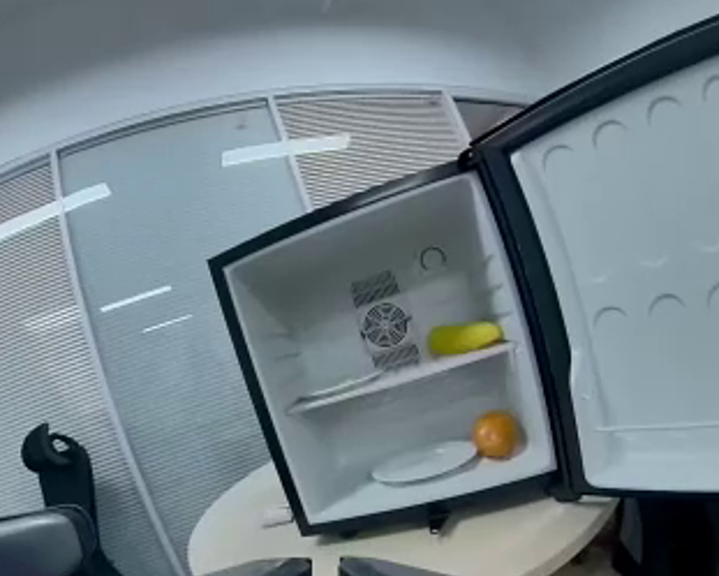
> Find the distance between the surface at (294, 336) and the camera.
669 millimetres
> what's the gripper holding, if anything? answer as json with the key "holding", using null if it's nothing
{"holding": null}
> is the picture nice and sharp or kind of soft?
it's kind of soft, with fine details looking a bit blurry.
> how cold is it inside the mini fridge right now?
i can't tell the fridge's temperature from a photo.
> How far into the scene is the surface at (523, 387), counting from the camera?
472 millimetres
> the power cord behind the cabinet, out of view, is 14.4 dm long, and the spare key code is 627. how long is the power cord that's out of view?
14.4 dm
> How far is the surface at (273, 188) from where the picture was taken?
1681 millimetres
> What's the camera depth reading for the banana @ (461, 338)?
551 millimetres
